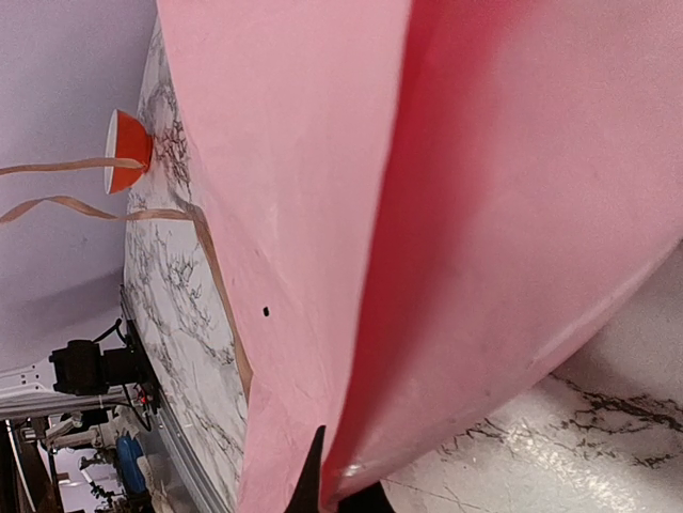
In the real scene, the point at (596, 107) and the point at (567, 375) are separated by 7.7cm, point to point.
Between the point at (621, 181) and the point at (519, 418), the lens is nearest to the point at (621, 181).
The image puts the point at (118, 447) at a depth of 75.7cm.
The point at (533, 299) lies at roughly 9.6cm from the camera.
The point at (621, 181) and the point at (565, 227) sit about 2.1cm from each other.
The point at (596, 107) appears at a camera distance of 7.8cm.
